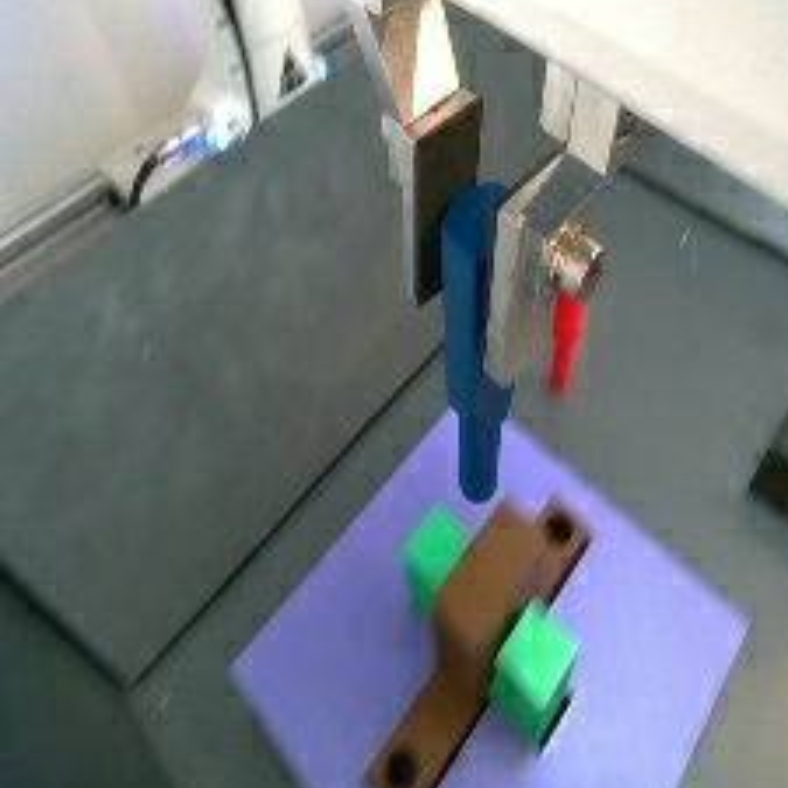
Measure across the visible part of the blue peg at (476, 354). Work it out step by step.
Actual size ~ 10.3 cm
Edges: (473, 187), (479, 502)
Size in the image = sqrt((479 - 473)**2 + (502 - 187)**2) = 315 px
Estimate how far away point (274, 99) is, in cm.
57.7
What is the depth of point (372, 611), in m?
0.35
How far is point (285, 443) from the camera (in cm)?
44.9
